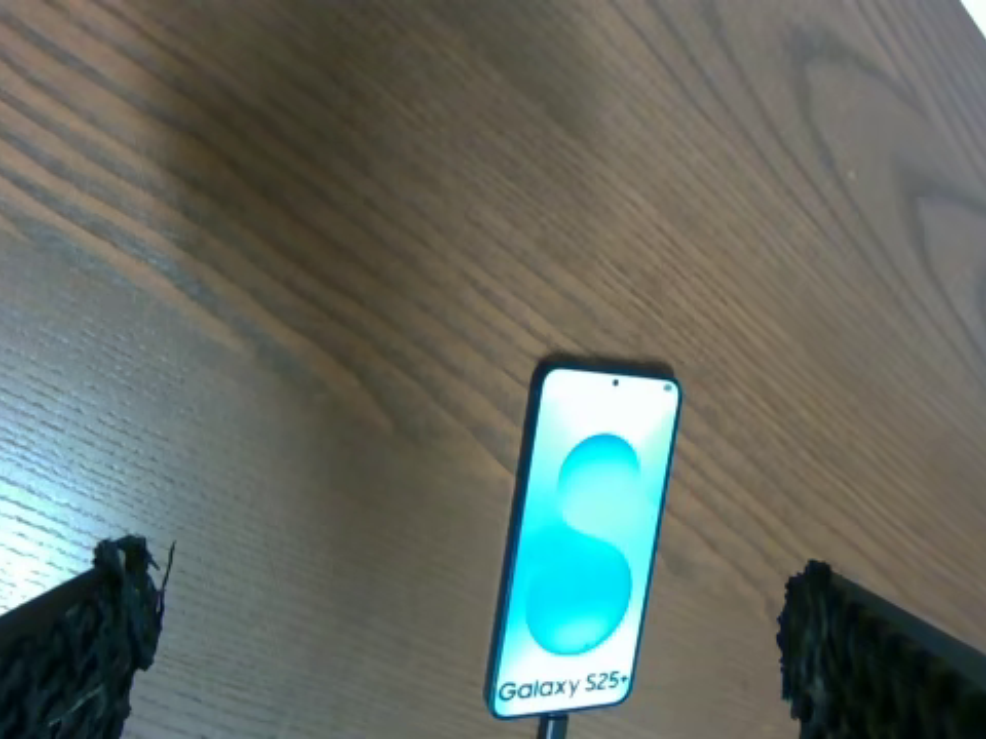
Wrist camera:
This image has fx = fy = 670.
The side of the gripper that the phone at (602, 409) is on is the right.
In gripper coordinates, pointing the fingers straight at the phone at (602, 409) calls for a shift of 5.8 centimeters to the right and 7.0 centimeters down.
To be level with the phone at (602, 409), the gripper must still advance 18.2 centimeters.
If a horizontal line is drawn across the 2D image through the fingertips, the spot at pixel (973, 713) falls below it.
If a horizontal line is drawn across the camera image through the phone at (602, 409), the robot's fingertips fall below it.
